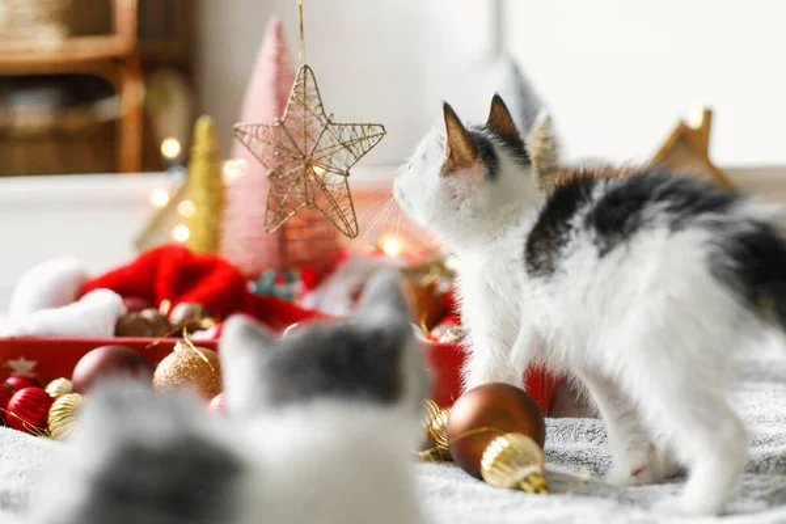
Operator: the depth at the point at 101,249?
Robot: 1632mm
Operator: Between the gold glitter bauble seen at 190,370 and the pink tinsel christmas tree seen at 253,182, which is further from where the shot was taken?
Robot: The pink tinsel christmas tree
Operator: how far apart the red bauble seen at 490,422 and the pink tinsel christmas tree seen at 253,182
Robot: 576mm
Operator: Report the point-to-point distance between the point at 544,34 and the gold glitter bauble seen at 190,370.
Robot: 899mm
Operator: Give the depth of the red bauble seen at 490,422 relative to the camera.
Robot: 796mm
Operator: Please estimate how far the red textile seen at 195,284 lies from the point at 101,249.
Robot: 512mm
